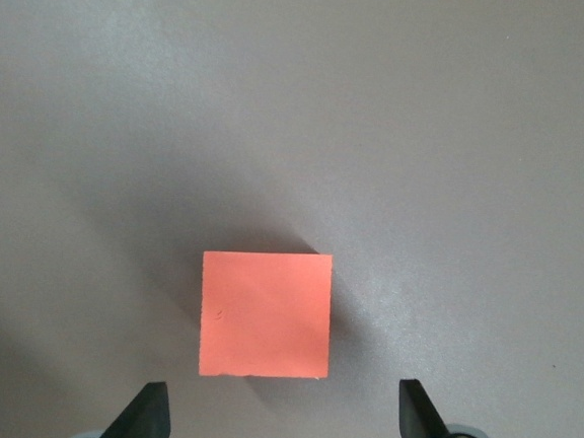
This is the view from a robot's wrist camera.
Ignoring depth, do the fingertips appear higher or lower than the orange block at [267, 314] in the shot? lower
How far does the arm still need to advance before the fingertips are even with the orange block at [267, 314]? 1.0 inches
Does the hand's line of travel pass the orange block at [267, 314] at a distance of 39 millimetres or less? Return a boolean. true
